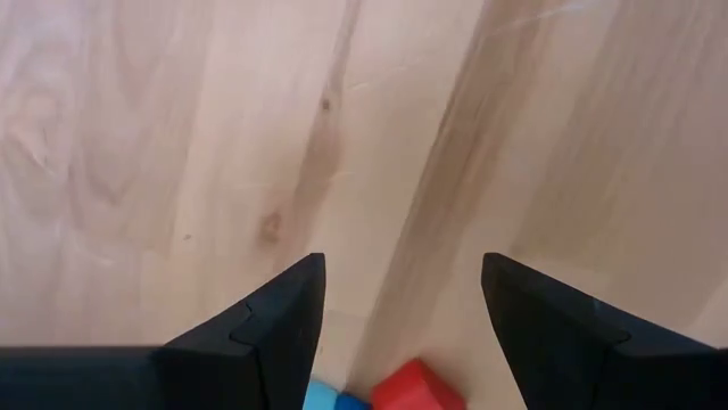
In the direction the fingers point, how far is the red block at (415, 387) ahead of the jaws (metres)? A rough figure will do. Leave out the unit.
0.03

I'm the arm. In my wrist camera, how far is the red block at (415, 387) above or below where I'm pointing (metres)? A rough figure will do. Leave out the unit. Positive means down.
+0.07

Please say if the red block at (415, 387) is on the left or right of the tool.
right

